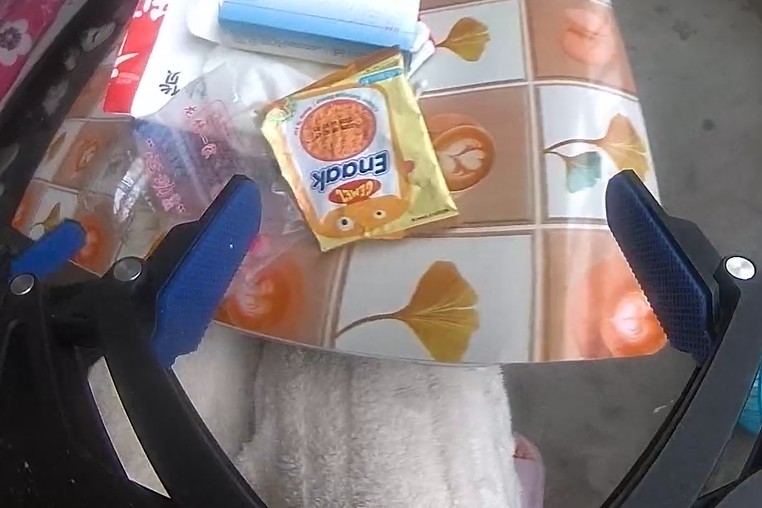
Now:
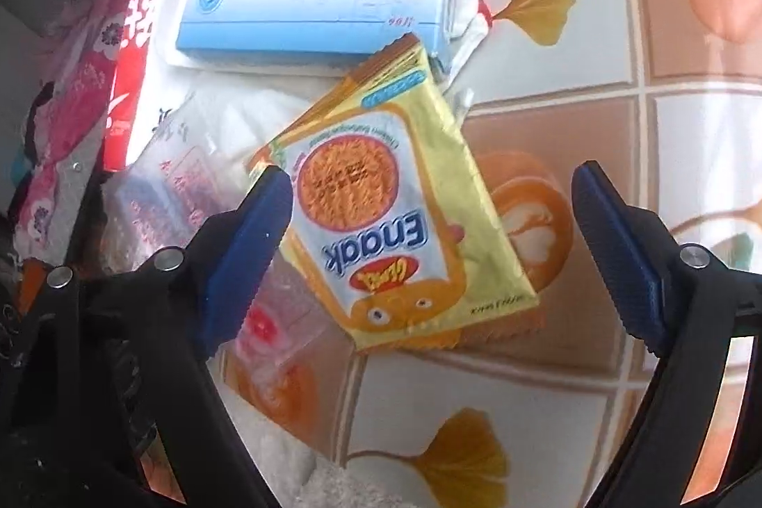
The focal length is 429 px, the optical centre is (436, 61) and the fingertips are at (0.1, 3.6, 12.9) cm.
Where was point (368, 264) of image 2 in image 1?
[345, 183]
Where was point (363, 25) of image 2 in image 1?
[368, 27]
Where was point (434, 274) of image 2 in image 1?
[391, 193]
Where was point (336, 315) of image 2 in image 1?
[312, 224]
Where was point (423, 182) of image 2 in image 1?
[392, 133]
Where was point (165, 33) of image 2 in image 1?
[187, 11]
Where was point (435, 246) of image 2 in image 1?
[393, 174]
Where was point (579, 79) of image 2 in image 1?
[492, 78]
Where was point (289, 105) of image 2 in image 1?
[297, 77]
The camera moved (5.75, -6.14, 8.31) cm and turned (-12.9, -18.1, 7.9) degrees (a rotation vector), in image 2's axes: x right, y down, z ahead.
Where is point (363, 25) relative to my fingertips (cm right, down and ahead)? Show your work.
Match in image 1: (368, 27)
Lens distortion: small
Without the rotation = (368, 27) rotated by (12.9, 18.1, -7.9) degrees = (494, -73)
Parallax in x = 494 - 363 = 131 px
Pixels from centre = 494 - 436 = 58 px
Depth = (focal length * move right - pixels from centre * move ahead) / parallax = (429 * 5.75 - 58 * 8.31) / 131 = (2466.75 - 481.98) / 131 = 1984.77 / 131 = 15.2 cm
Right of the camera = (x - centre x) * depth / focal length = (363 - 436) * 15.2 / 429 = -2.6 cm
Down from the camera = (y - centre y) * depth / focal length = (25 - 61) * 15.2 / 429 = -1.3 cm
From the fingertips = (right, down, depth) - fingertips = (-2.6, -1.3, 15.2) - (0.1, 3.6, 12.9) = (-2.7, -4.9, 2.3) cm
Between the fingers? no
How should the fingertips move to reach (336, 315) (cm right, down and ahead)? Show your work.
Match in image 1: (312, 224)
Lens distortion: too large to triangulate
Depth ~ 13.5 cm
Right of the camera ~ -3.7 cm
Down from the camera ~ 9.4 cm
From the fingertips = (right, down, depth) - fingertips = (-3.7, 9.4, 13.5) - (0.1, 3.6, 12.9) = (-3.8, 5.8, 0.6) cm
Between the fingers? no
